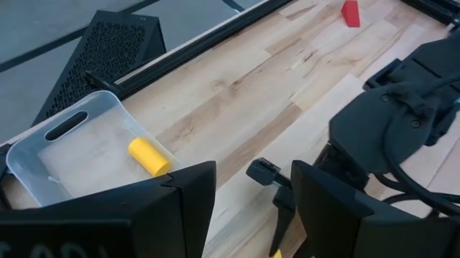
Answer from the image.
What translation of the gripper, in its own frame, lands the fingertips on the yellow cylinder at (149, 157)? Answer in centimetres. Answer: 12.9 left; 9.2 down; 19.9 forward
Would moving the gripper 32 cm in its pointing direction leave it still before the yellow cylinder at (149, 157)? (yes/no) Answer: no
